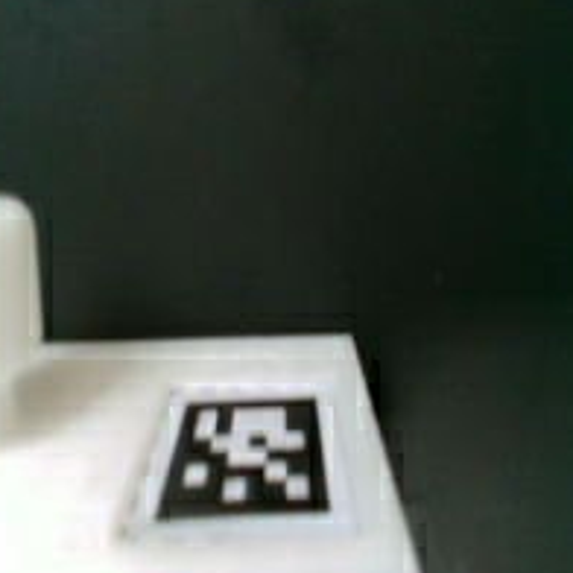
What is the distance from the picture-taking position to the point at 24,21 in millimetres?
83

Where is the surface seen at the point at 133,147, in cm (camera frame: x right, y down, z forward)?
(-2.8, -1.4, 8.6)

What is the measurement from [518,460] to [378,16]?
2.28 inches

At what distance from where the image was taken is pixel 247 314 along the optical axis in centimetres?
9.0

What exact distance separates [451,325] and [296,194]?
0.111ft

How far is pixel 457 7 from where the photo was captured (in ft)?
0.269

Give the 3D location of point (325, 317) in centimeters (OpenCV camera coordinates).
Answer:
(0.8, 0.3, 9.0)

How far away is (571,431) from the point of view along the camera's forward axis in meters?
0.094

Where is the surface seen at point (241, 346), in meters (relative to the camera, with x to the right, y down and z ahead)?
(-0.009, 0.006, 0.089)

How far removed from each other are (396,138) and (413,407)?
31mm

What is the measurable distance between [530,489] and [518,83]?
1.84 inches

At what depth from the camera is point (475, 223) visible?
0.087 metres

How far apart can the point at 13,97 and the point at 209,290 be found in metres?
0.040

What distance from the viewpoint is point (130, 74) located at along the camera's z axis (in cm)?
8.4

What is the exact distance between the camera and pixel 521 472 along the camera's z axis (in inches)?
3.73

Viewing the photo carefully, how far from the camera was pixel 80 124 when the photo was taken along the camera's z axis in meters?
0.085

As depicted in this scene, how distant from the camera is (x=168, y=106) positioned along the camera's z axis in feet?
0.277

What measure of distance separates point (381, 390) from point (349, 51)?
1.48 inches
